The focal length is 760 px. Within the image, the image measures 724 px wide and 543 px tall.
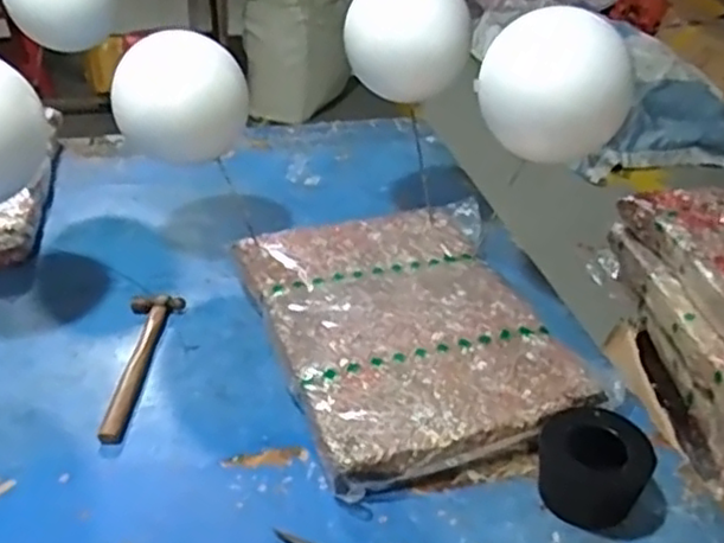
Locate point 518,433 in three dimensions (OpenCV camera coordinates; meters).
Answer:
(0.182, 0.188, 0.879)

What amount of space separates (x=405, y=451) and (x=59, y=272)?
2.247ft

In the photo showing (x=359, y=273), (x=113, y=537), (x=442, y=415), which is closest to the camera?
(x=113, y=537)

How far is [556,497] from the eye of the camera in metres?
0.83

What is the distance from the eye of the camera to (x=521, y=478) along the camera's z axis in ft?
2.87

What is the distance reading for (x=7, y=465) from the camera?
865 millimetres

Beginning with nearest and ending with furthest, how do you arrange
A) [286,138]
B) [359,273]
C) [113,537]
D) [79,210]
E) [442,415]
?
[113,537], [442,415], [359,273], [79,210], [286,138]

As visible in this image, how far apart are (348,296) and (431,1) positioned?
1.459ft

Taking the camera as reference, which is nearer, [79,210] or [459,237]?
[459,237]

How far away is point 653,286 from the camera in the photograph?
1136 mm

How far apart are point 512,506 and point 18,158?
723mm

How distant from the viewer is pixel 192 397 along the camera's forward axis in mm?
974

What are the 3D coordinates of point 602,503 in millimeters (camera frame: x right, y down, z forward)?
(257, 248, 807)

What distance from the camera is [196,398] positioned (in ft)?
3.19

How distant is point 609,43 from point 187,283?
711 millimetres

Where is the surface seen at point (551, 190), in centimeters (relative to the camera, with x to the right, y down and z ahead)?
(67.5, -28.9, 268.9)

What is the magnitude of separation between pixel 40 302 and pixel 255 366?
1.212 feet

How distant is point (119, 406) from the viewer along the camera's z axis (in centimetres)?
94.6

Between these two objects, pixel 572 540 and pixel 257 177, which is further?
pixel 257 177

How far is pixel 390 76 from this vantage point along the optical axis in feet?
3.78

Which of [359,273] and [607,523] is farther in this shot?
[359,273]

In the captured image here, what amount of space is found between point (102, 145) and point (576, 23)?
3.597ft

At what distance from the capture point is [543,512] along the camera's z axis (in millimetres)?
830
